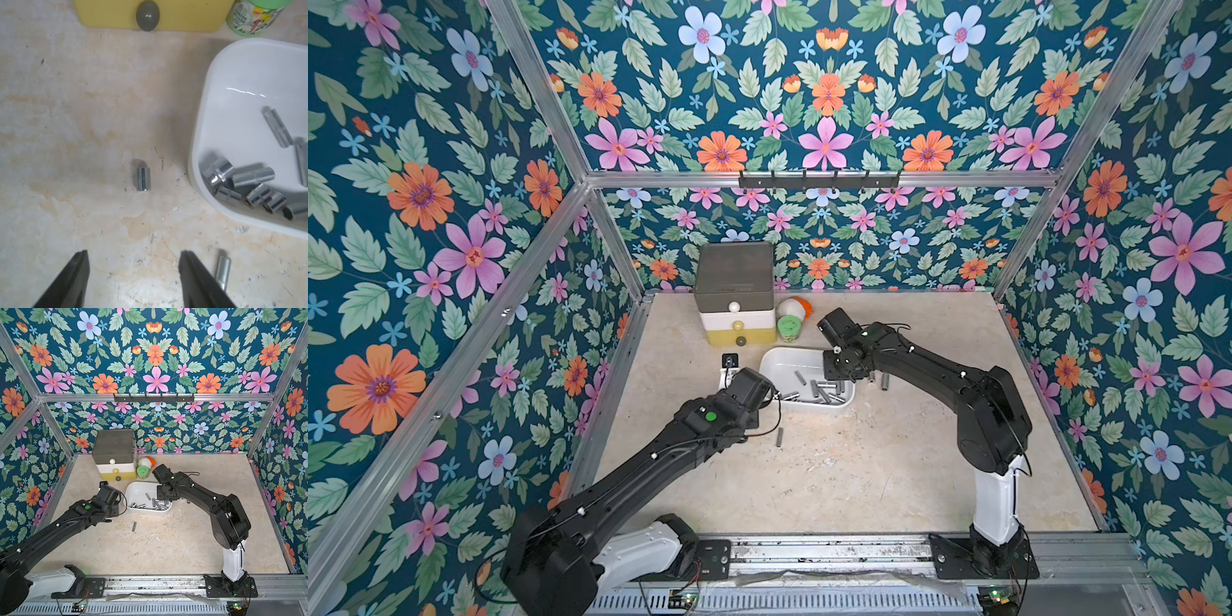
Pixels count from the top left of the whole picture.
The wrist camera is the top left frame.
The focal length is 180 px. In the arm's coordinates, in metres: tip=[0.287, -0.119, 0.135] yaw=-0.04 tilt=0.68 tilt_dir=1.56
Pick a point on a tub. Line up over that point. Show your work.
Tub: at (279, 77)
Where the gripper would land: (140, 225)
Error right in the picture ~ 0.160 m
Error up in the picture ~ 0.158 m
Picture right, in the arm's axes = (cos(yaw), sin(yaw)) = (cos(-0.04), sin(-0.04)) = (0.999, -0.040)
Picture up, in the arm's axes = (-sin(yaw), cos(yaw)) = (0.040, 0.999)
Move = error right * picture right + error up * picture up = 0.160 * (0.999, -0.040) + 0.158 * (0.040, 0.999) = (0.166, 0.151) m
Target = tip + move = (0.287, -0.119) + (0.166, 0.151) = (0.453, 0.032) m
Length of the move = sqrt(0.166**2 + 0.151**2) = 0.224 m
Lined up already (within 0.02 m)? 0.224 >= 0.02, so no
